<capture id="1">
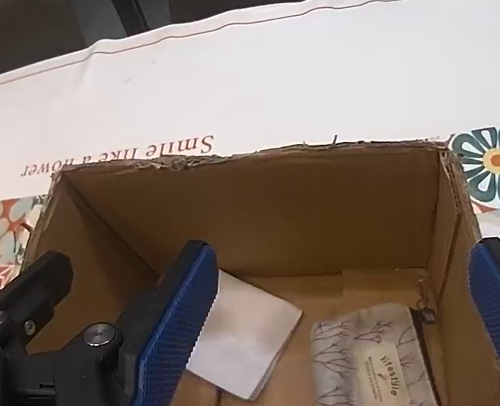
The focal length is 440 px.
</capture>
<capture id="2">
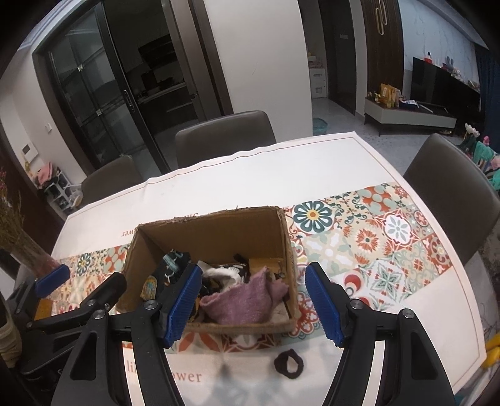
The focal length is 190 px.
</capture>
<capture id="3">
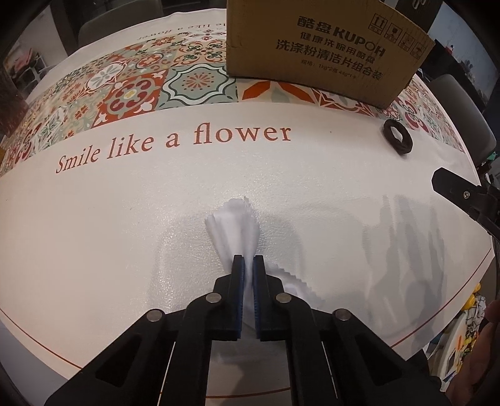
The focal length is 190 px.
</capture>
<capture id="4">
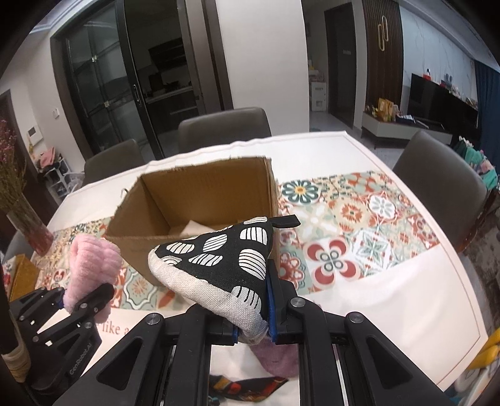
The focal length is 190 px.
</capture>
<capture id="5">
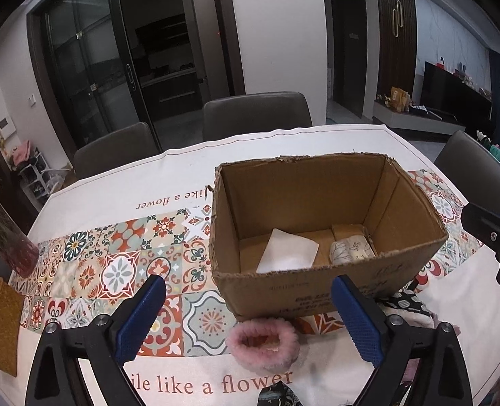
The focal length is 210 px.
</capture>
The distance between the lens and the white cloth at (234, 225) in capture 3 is 13.6 centimetres.
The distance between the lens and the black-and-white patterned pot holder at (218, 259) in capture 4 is 9.7 centimetres.
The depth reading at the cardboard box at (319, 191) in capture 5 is 28.7 centimetres.
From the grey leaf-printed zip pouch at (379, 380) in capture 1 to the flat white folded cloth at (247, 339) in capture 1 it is 9.9 centimetres.
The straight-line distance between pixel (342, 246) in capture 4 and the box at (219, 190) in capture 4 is 25.1 centimetres.
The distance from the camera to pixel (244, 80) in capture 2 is 109.5 centimetres.
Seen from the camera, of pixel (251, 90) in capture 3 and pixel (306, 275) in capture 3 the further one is pixel (251, 90) in capture 3.
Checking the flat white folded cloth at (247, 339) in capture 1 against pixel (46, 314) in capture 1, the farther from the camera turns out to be the flat white folded cloth at (247, 339) in capture 1.
